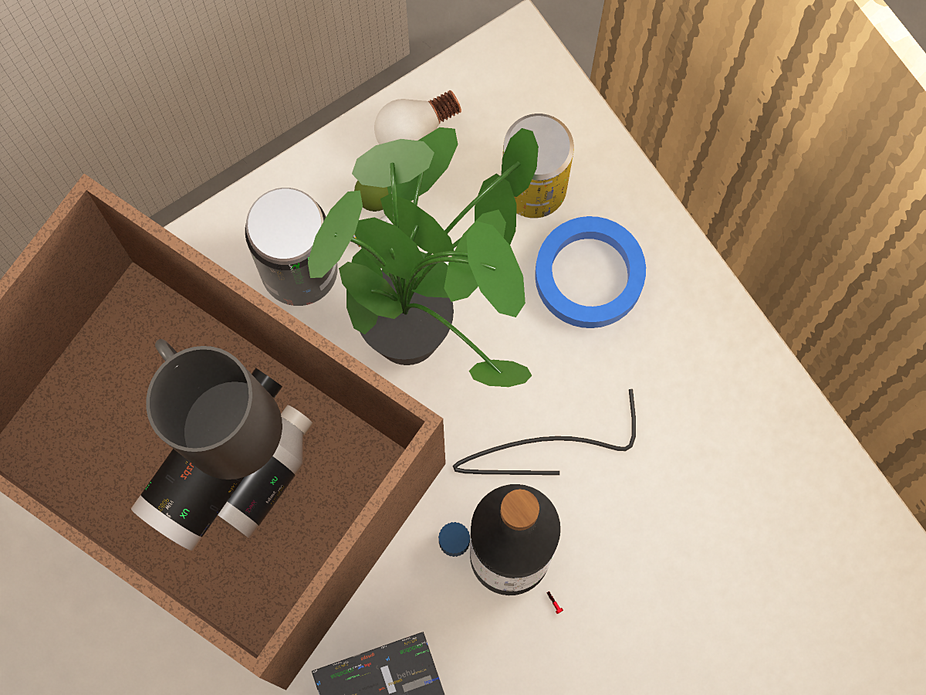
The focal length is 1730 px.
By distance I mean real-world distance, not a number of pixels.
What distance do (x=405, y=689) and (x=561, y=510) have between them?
0.886 feet

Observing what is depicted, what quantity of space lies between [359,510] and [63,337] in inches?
12.97

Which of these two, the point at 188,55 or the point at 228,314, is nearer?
the point at 228,314

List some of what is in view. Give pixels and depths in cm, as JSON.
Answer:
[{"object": "can", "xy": [549, 164], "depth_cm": 160.7}, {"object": "mug", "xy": [211, 410], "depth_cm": 154.0}]

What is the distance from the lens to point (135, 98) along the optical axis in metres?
2.087

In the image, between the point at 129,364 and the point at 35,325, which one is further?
the point at 129,364

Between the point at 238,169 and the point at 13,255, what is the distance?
353 mm

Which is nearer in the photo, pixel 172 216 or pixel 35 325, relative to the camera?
pixel 35 325

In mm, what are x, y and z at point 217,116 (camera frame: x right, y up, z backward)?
(-323, 304, -2276)

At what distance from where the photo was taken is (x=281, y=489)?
5.303ft

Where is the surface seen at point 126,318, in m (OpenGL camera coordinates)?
(-0.330, 0.028, -1.695)

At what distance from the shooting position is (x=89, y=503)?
1.652 metres

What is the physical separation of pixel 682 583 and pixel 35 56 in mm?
883

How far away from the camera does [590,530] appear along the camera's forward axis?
1.649 metres

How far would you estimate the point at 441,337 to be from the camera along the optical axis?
160.8 centimetres

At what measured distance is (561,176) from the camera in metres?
1.622

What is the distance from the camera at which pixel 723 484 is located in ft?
5.443

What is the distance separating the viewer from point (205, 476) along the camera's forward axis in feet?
5.038
